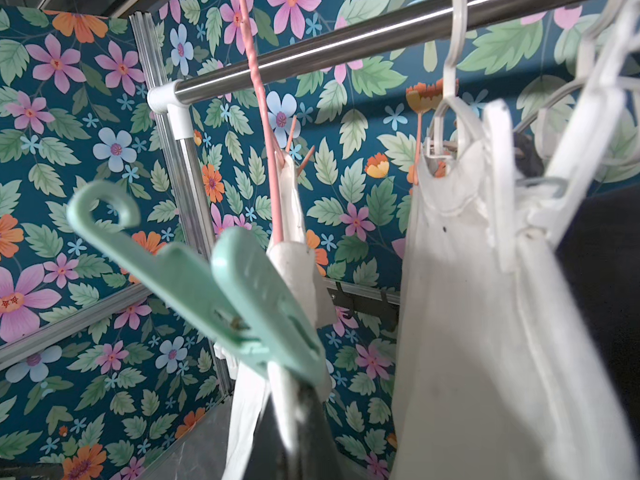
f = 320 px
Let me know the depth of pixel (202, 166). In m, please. 0.707 m
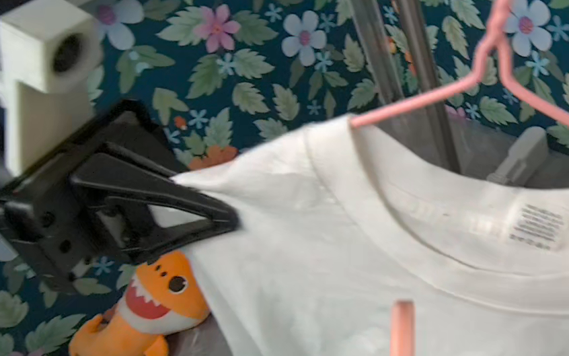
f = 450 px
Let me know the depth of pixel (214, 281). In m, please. 0.306 m
